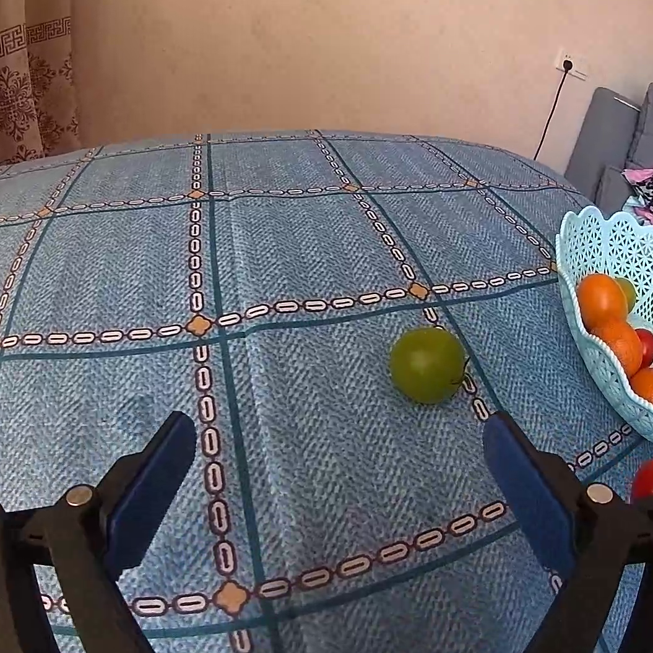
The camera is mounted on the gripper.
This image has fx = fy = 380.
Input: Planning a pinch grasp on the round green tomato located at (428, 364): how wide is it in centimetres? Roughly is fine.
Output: 3
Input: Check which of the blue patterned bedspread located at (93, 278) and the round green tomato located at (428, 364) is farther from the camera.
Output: blue patterned bedspread
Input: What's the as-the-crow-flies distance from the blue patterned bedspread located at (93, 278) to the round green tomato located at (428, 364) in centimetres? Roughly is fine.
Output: 19
